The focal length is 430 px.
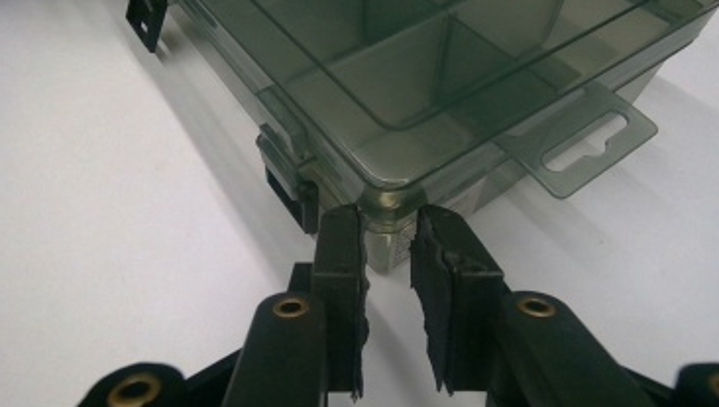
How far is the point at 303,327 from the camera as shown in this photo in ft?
0.204

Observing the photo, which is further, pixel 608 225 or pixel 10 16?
pixel 10 16

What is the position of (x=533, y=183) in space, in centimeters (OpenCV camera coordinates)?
(6.2, -0.7, 15.3)

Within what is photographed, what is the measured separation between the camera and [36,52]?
198 mm

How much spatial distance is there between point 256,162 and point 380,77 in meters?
0.063

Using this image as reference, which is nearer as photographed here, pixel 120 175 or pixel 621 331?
pixel 621 331

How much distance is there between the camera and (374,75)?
0.120 metres

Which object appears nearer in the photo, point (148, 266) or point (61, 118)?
point (148, 266)

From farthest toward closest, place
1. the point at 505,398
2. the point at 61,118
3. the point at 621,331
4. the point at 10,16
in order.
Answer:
the point at 10,16 → the point at 61,118 → the point at 621,331 → the point at 505,398

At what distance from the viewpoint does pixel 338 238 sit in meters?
0.080

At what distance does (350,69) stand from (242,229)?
64 millimetres

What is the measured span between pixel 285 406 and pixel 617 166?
0.506 ft

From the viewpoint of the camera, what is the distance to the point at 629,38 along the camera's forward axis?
0.127m

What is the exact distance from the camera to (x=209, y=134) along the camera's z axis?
0.550 ft

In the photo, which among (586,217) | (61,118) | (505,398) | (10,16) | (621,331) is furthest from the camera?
(10,16)

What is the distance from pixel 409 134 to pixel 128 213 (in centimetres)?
10.4

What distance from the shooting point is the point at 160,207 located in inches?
5.87

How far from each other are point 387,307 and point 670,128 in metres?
0.133

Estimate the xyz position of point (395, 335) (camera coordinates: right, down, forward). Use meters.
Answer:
(0.011, 0.038, 0.124)

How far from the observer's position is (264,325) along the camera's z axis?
6.3 centimetres

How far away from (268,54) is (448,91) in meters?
0.053

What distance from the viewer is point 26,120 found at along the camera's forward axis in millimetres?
173

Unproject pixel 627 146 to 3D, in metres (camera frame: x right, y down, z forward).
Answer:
(0.073, -0.016, 0.118)
